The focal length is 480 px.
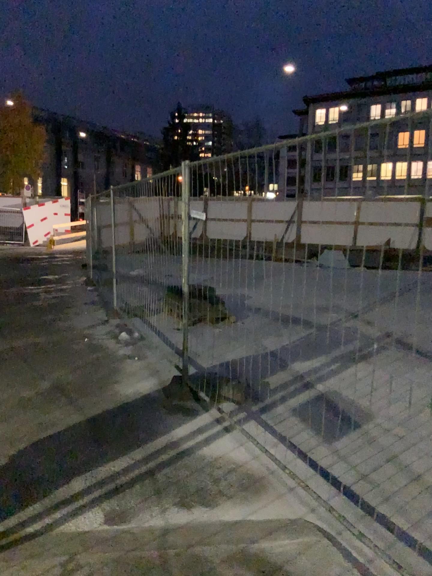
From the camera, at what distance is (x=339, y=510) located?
247cm

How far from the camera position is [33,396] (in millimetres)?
4004

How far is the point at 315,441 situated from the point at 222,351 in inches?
35.1

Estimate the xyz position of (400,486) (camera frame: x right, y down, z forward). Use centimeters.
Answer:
(107, 118, 276)

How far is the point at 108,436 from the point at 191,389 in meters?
0.90

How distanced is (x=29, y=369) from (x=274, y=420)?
2.50 metres

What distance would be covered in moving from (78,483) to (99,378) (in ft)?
5.59

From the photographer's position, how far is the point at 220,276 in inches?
134

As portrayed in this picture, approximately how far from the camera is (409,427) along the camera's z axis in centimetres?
347

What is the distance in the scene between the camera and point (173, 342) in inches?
175

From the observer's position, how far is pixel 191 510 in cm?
249

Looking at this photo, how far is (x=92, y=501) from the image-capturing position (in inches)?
101

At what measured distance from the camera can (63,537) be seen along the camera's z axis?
7.45 feet

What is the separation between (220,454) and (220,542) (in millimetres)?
858

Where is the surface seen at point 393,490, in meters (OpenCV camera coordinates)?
(1.01, 1.18, 2.71)

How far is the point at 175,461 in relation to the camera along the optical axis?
3000 mm

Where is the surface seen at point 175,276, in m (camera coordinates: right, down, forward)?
(-0.38, -0.05, 4.57)
